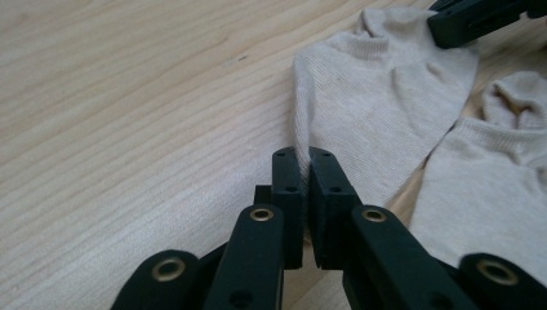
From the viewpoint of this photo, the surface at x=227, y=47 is 172 millimetres away.
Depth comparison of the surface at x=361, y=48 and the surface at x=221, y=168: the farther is the surface at x=361, y=48.
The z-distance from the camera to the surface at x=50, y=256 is 109 millimetres.
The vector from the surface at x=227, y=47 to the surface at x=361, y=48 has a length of 81 millimetres.
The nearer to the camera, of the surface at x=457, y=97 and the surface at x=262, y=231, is the surface at x=262, y=231.
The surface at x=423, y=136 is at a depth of 129 millimetres.
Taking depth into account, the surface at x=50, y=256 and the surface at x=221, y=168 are 75 millimetres apart.
